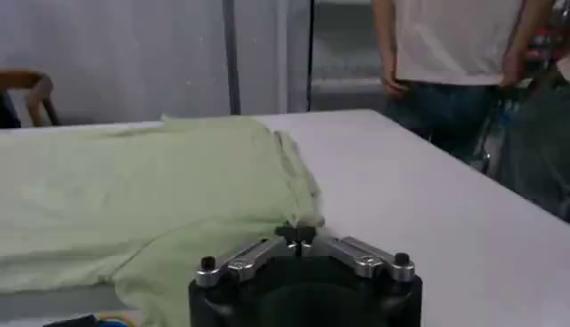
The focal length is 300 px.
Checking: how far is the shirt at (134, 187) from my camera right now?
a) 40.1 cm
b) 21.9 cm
a)

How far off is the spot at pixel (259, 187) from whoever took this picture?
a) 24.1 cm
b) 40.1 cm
b)

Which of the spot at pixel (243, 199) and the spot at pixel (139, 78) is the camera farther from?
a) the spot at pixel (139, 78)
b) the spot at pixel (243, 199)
a)

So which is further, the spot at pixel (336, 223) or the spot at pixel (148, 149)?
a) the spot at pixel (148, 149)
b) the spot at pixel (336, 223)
a)

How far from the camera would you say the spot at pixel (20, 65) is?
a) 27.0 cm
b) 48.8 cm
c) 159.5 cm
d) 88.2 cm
c)

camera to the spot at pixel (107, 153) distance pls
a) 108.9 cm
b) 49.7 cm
b)

